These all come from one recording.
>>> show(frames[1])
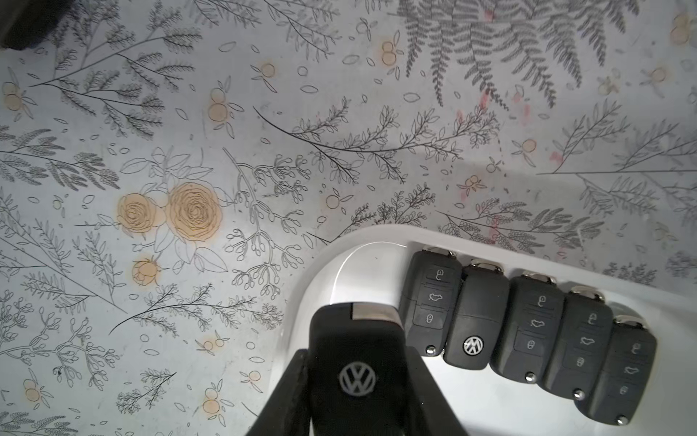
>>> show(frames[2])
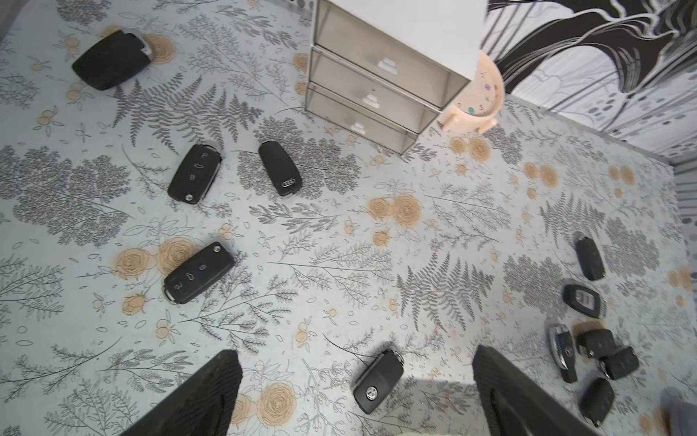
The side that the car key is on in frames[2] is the left.
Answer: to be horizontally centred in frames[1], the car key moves left.
